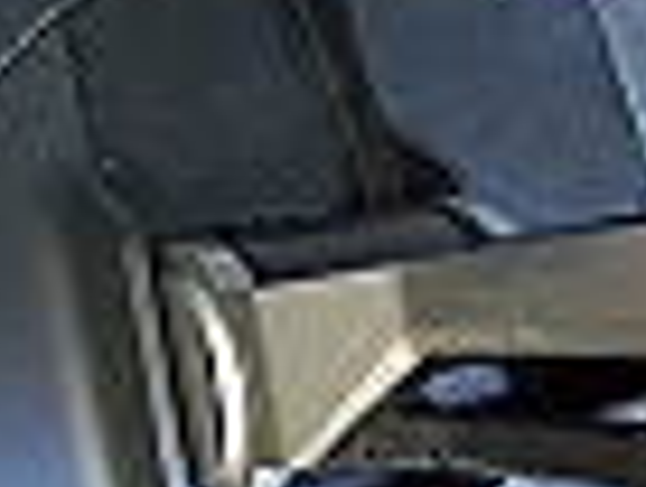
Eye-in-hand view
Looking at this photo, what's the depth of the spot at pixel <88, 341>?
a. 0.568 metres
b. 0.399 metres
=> b
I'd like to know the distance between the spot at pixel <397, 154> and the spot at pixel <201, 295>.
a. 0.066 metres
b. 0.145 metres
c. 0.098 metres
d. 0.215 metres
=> d
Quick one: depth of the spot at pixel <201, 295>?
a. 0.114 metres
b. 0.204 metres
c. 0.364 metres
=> c
